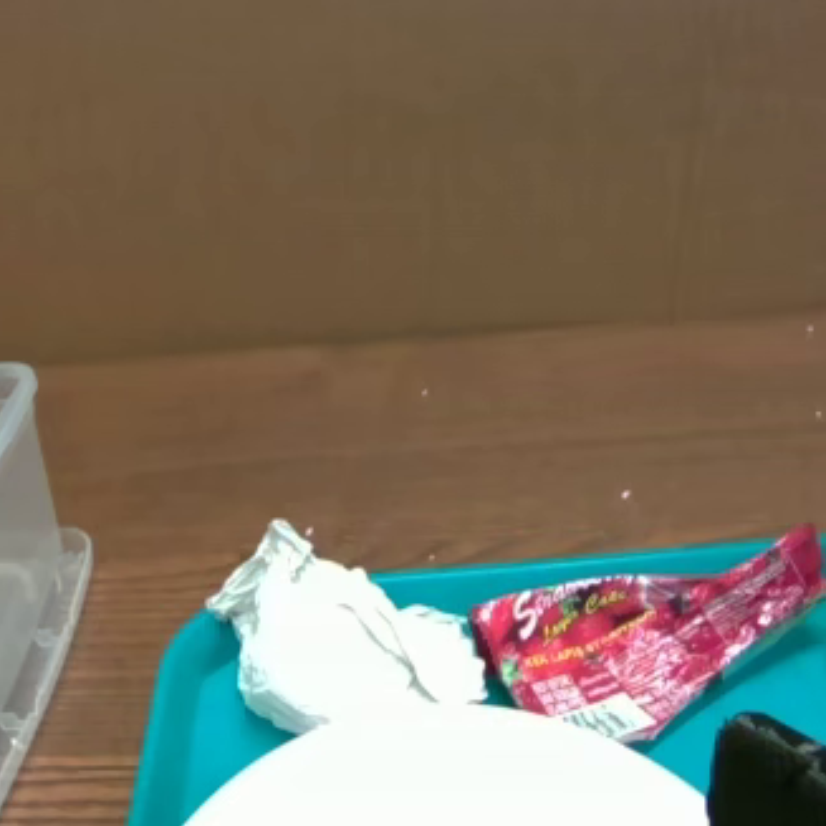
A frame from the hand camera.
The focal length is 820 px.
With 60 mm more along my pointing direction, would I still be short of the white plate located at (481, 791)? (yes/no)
Yes
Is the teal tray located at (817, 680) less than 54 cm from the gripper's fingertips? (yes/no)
Yes
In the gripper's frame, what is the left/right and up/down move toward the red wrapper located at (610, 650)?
Right 0.106 m, down 0.126 m
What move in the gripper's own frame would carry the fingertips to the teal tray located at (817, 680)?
Right 0.182 m, down 0.134 m, forward 0.162 m
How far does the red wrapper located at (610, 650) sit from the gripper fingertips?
0.236 m
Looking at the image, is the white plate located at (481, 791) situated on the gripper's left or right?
Right
